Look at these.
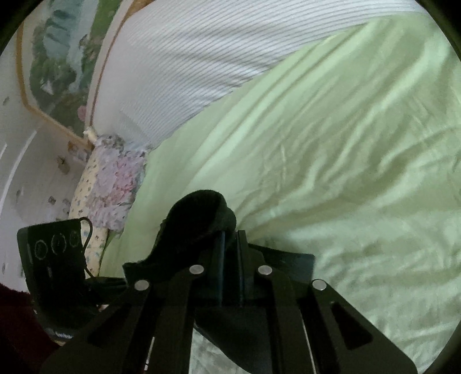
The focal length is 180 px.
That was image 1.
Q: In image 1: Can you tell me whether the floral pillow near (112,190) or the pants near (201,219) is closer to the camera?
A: The pants sits closer.
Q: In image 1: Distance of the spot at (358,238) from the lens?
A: Maybe 11.8 cm.
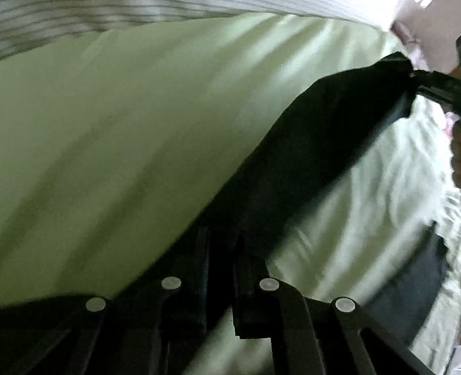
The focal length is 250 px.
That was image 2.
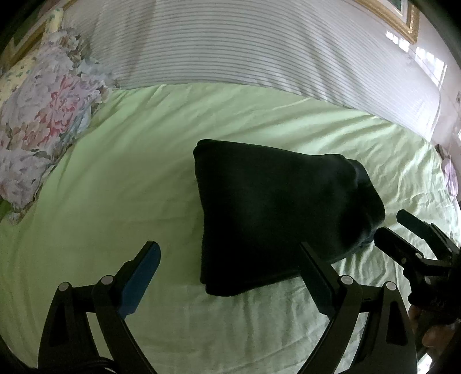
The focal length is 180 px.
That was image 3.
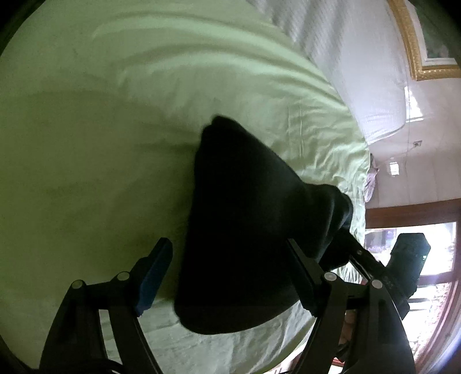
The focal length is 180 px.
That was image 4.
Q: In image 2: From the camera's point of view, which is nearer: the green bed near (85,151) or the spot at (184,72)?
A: The green bed near (85,151) is nearer the lens.
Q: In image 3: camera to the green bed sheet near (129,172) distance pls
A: 24.3 cm or so.
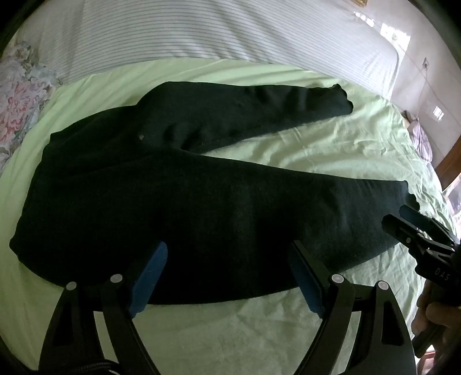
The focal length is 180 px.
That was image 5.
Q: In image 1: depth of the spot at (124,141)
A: It's roughly 64.2 cm from the lens.
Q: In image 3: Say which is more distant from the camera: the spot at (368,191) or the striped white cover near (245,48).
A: The striped white cover near (245,48) is the more distant one.
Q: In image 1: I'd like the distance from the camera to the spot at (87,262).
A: Depth: 51.5 cm.
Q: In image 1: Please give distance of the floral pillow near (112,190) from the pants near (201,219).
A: approx 65.6 cm
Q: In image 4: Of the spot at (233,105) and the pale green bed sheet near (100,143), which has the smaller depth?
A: It looks like the pale green bed sheet near (100,143) is nearer.
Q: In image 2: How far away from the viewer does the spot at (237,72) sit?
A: Estimated at 24.5 cm.
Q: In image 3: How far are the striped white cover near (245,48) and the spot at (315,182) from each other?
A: ~33.5 cm
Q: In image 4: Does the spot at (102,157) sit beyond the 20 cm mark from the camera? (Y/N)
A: N
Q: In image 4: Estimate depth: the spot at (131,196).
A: 12.2 cm.
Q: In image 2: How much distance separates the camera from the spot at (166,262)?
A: Somewhere near 16.7 cm.
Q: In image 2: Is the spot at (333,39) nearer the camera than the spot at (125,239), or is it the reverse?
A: That would be the spot at (125,239).
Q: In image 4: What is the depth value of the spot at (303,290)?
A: The camera is 7.5 cm from the spot at (303,290).
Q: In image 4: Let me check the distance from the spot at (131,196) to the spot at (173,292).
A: Around 9.1 cm.
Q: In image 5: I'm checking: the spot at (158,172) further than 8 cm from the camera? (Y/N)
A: Y
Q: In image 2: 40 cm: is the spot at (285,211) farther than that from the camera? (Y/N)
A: N
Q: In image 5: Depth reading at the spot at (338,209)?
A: Maybe 18.7 cm.
